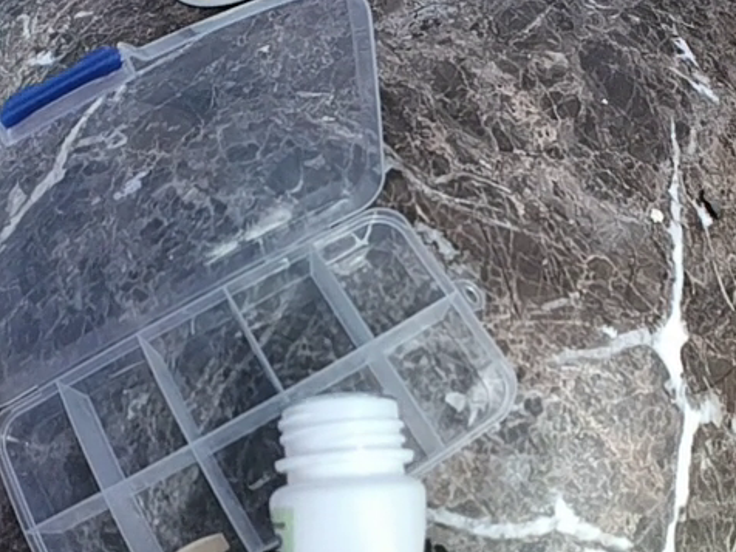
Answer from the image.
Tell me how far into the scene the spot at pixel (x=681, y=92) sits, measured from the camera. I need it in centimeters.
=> 20.2 centimeters
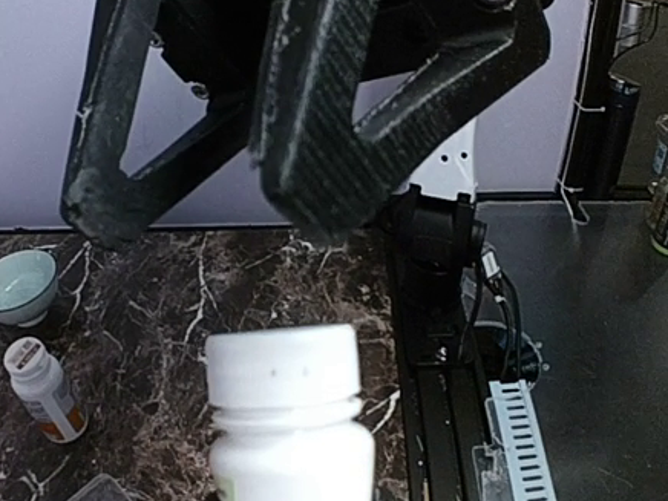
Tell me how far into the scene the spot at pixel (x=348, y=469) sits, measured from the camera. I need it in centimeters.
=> 7.6 centimeters
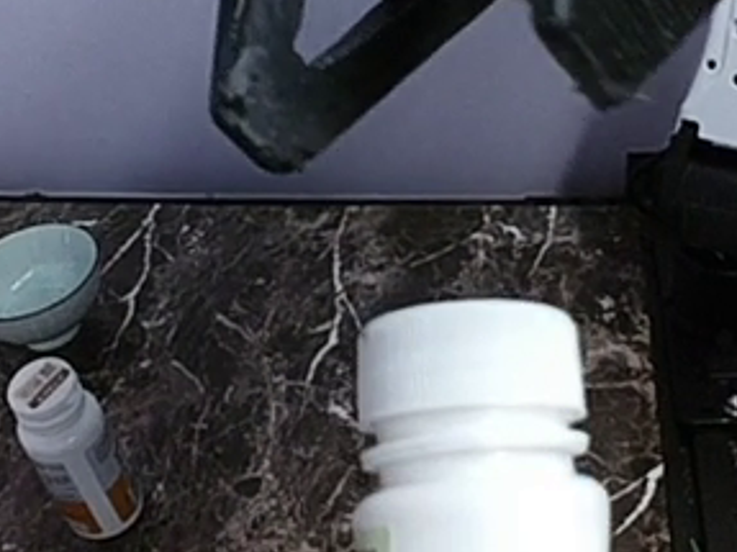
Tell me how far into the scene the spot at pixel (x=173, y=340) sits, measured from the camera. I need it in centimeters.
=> 62.4 centimeters
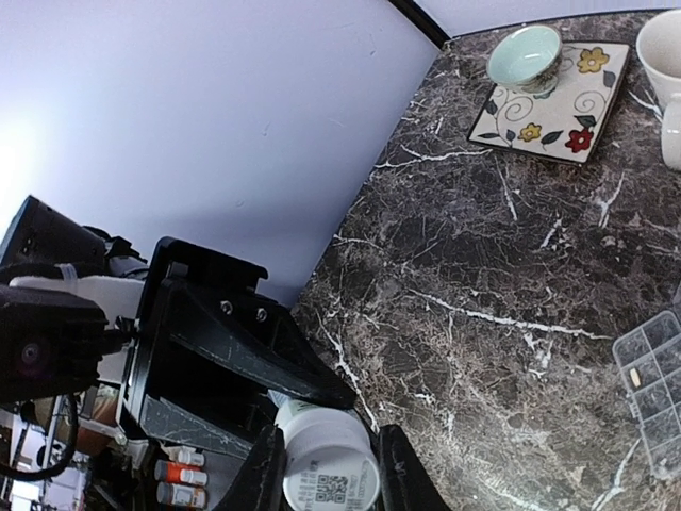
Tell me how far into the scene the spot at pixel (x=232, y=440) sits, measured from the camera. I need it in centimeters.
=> 11.8 centimeters
